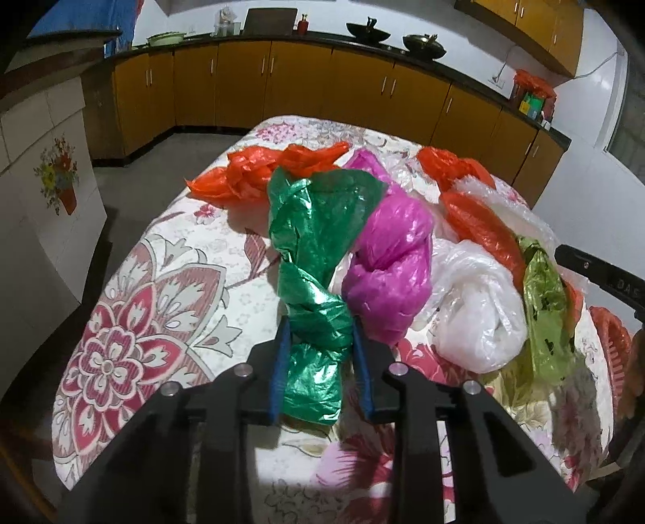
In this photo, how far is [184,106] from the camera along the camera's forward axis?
1.354 metres

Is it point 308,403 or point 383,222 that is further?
point 383,222

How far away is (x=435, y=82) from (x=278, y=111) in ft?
3.396

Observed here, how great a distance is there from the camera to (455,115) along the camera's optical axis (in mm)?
1227

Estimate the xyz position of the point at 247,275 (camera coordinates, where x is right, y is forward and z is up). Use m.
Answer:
(-0.048, 0.157, -0.008)

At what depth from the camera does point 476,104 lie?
1.123 meters

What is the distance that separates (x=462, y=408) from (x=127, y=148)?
180.5 cm

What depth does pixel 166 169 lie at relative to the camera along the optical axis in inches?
45.41

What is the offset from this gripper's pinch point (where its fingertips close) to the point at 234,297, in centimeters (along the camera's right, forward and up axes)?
(-5.2, 1.3, 1.4)

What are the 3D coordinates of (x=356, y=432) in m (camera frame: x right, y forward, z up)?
(0.018, 0.101, -0.084)

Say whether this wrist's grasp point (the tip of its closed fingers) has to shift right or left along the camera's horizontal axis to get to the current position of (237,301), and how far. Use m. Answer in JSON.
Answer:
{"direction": "left", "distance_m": 0.050}

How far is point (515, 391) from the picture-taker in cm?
12.0

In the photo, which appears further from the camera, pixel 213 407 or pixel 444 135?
pixel 444 135

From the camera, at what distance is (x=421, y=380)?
7.1 cm

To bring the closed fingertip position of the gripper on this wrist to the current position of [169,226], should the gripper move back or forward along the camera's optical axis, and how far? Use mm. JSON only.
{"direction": "forward", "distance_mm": 41}

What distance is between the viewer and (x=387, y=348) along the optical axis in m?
0.092

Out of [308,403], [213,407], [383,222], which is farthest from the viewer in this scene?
[383,222]

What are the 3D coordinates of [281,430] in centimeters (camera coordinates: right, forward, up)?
(-1.9, 9.7, -8.0)

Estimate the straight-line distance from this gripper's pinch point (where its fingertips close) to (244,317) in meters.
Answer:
0.045

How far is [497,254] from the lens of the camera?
15.9 centimetres

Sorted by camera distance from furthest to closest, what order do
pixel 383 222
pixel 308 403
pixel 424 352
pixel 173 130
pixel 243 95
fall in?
pixel 173 130
pixel 243 95
pixel 424 352
pixel 383 222
pixel 308 403

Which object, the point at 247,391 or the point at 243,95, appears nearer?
the point at 247,391

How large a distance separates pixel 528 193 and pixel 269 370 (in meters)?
2.323

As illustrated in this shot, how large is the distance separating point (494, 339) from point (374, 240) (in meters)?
0.091

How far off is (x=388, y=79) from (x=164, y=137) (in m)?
1.626

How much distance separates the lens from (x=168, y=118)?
1.338 metres

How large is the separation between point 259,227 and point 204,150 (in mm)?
1510
